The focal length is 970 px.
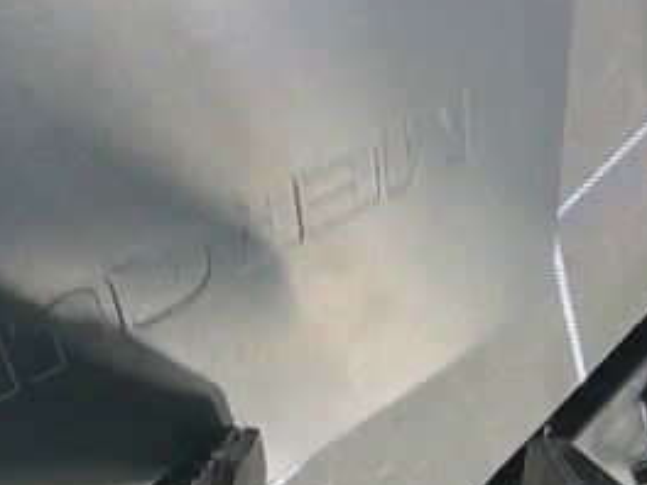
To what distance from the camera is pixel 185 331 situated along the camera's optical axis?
146 millimetres

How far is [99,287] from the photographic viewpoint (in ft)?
0.431

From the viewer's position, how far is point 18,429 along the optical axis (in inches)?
5.19

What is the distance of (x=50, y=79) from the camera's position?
116 millimetres

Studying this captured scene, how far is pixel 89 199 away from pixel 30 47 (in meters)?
0.021

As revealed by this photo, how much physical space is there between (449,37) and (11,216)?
0.075 meters

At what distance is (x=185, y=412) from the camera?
0.507 feet

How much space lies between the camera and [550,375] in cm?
26.2

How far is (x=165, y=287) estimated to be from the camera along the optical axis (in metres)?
0.139

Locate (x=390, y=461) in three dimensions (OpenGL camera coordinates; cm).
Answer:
(1.6, -5.3, -22.9)

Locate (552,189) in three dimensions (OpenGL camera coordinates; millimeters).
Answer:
(53, 12, -222)

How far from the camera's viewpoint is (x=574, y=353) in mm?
266

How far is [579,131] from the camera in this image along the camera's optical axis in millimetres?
219

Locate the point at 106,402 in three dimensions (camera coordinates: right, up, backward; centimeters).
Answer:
(-3.1, -2.3, -14.1)
